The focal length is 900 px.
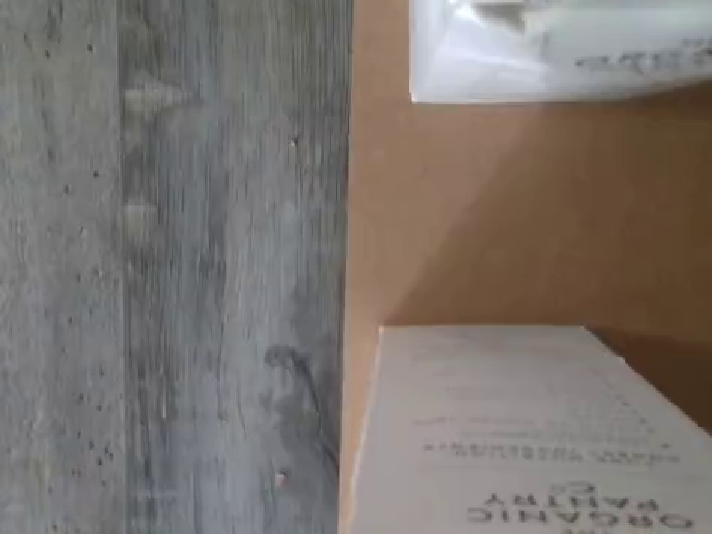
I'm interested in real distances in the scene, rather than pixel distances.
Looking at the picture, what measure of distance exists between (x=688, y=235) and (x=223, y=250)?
175 mm

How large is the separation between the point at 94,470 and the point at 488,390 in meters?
0.226

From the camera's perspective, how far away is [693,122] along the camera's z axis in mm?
280

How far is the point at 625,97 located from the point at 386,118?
0.240 ft

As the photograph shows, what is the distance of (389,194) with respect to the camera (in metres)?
0.287

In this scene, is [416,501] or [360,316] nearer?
[416,501]

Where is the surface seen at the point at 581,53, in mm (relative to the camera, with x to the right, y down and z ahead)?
(29, -28, 118)

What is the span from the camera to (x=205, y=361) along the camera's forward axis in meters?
0.368

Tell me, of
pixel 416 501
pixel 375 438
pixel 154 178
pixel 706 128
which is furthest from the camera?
pixel 154 178

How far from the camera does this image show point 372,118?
0.934ft

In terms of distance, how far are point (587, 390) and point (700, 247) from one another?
0.341ft

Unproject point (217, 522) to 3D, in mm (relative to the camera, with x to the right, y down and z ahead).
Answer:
(-57, 105, 376)

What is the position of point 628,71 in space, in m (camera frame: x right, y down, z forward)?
(0.041, -0.030, 0.137)

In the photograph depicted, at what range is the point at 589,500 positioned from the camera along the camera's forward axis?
13.4 cm

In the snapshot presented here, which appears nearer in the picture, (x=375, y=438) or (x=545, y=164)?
(x=375, y=438)

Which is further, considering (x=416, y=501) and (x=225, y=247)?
(x=225, y=247)

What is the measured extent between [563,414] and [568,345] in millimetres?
77

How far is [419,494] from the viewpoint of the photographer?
13.7 cm

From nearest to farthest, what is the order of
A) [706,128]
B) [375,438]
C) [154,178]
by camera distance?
1. [375,438]
2. [706,128]
3. [154,178]

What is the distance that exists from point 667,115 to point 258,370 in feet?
0.604

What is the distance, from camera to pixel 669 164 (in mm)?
282

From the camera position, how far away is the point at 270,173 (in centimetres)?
35.8

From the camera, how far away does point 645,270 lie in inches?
11.25
